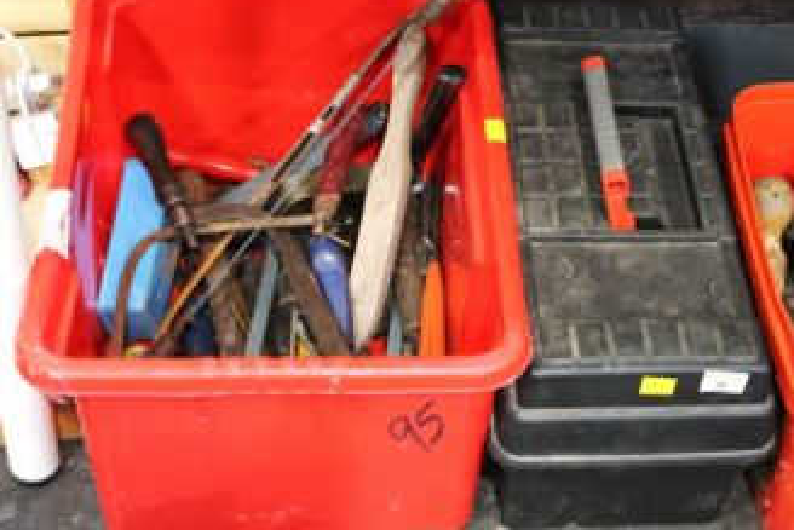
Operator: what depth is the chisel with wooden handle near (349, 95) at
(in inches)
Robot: The chisel with wooden handle near (349, 95) sits about 67.3 inches away.
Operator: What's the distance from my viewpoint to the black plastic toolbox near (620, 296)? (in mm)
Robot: Approximately 1551 millimeters.
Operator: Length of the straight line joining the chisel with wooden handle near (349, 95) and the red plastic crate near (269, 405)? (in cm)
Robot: My estimate is 34.2 centimeters.
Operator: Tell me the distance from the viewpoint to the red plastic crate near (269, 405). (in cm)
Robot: The red plastic crate near (269, 405) sits about 148.4 centimeters away.
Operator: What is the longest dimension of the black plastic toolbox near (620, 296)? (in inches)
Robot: My estimate is 16.4 inches.
